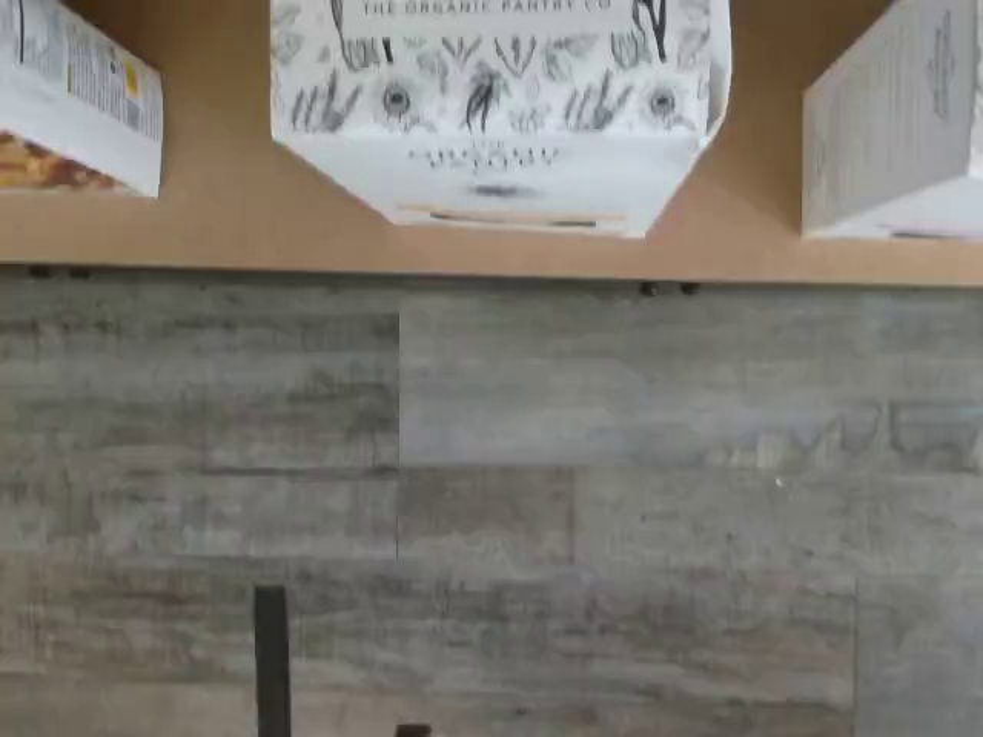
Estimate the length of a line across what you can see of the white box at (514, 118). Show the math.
True span ≈ 12.1 cm
Endpoints: (272, 118), (722, 118)
Span in pixels = 722 - 272 = 450 px
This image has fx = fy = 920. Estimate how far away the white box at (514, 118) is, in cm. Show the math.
Distance from the camera = focal length * true span / span in pixels = 920 * 12.1 / 450 = 24.7 cm
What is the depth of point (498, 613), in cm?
51.1
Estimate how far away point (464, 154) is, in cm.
26.9
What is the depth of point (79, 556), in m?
0.527
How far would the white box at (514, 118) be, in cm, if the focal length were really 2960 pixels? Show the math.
Distance from the camera = focal length * true span / span in pixels = 2960 * 12.1 / 450 = 79.6 cm
